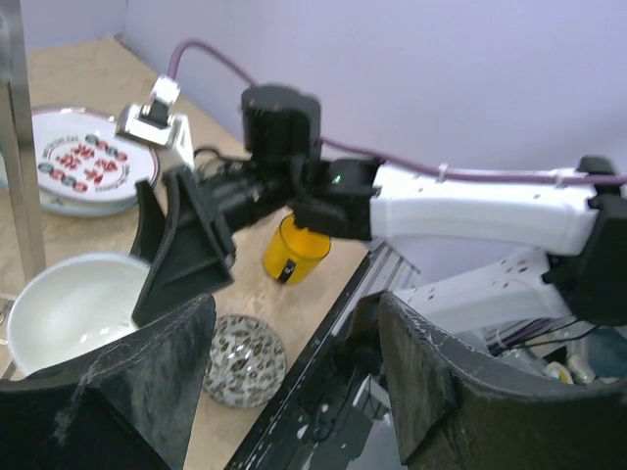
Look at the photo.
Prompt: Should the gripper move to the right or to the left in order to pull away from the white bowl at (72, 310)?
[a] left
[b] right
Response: b

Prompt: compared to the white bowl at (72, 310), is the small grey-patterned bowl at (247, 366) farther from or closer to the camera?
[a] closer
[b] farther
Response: b

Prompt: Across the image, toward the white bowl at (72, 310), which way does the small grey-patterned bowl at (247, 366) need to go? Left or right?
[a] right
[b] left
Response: b

